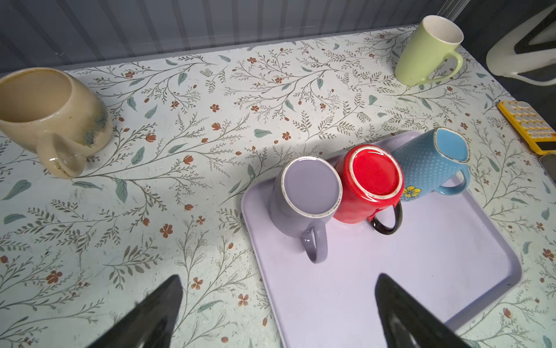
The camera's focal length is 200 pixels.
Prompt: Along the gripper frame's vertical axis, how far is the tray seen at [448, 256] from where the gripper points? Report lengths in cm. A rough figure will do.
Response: You'd move 15 cm down.

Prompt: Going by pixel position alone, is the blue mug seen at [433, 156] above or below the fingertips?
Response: In the image, the blue mug seen at [433, 156] is above the fingertips.

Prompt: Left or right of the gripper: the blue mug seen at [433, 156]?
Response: It's right for the blue mug seen at [433, 156].

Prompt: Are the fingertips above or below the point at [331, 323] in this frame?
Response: The fingertips appear above the point at [331, 323] in the frame.

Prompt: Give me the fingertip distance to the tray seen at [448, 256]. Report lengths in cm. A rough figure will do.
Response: 34 cm from the fingertips.

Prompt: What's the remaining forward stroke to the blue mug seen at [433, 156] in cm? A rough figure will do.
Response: 17 cm from the fingertips.

